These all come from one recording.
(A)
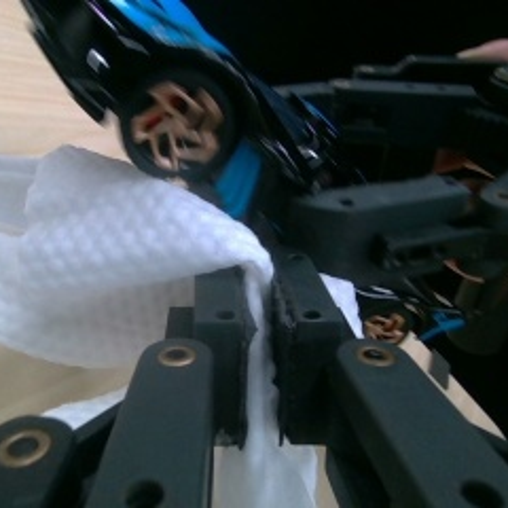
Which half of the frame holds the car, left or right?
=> left
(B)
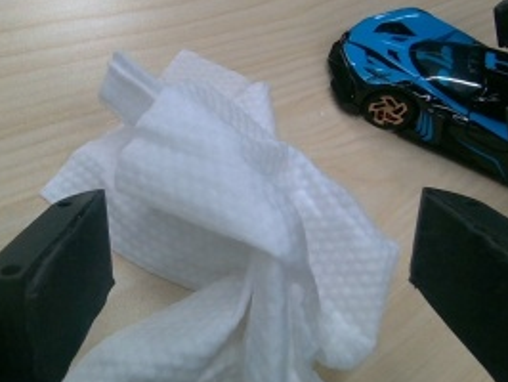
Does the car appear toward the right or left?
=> right
